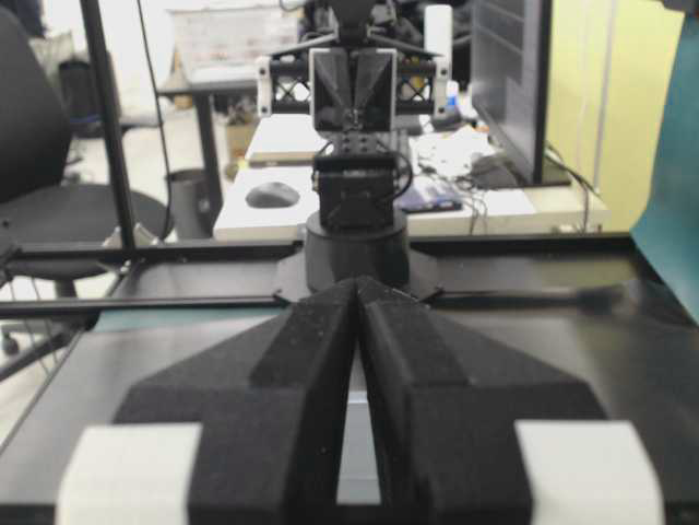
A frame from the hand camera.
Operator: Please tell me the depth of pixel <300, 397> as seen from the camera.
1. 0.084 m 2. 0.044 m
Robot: 1.
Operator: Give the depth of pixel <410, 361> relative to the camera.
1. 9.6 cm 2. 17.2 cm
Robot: 1.
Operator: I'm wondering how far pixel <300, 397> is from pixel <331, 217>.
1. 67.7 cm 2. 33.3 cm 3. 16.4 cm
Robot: 1.
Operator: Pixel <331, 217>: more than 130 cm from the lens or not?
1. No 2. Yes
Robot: 1.
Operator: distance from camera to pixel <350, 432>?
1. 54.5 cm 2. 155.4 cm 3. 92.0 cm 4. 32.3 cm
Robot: 1.
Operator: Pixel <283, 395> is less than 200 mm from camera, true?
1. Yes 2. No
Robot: 1.
